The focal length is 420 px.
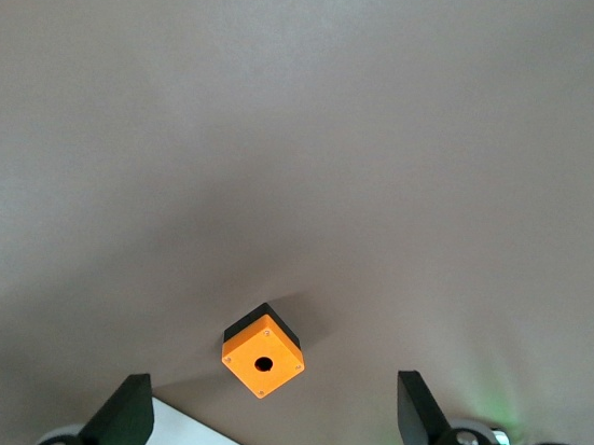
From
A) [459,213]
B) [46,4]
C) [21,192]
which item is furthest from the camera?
[459,213]

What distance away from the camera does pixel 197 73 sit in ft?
1.50

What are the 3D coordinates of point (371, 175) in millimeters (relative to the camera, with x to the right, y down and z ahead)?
(92, -58, 513)

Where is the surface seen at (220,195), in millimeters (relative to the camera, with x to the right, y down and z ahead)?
(-92, -32, 503)

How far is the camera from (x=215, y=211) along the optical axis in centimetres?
50.9

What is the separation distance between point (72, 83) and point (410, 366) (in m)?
0.57

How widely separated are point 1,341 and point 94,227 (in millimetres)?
201

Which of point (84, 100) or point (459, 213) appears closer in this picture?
point (84, 100)

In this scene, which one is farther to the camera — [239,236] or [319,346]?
[319,346]

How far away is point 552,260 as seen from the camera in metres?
0.58

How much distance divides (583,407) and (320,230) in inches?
21.73

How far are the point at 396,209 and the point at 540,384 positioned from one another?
1.290 feet

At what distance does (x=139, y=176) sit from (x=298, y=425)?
42.7cm

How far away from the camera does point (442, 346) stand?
1.984ft

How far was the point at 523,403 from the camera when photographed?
2.151ft

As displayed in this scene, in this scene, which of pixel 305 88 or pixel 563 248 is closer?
pixel 305 88

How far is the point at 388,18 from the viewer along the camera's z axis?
459mm

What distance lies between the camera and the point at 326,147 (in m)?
0.50

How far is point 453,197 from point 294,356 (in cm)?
28.4

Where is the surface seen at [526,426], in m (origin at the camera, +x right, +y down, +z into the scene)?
(0.378, 0.335, 0.671)

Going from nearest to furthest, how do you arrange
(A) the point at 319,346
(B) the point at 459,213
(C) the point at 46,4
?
(C) the point at 46,4 → (B) the point at 459,213 → (A) the point at 319,346

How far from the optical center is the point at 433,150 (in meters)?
0.51

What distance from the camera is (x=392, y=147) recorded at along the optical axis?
1.657 ft
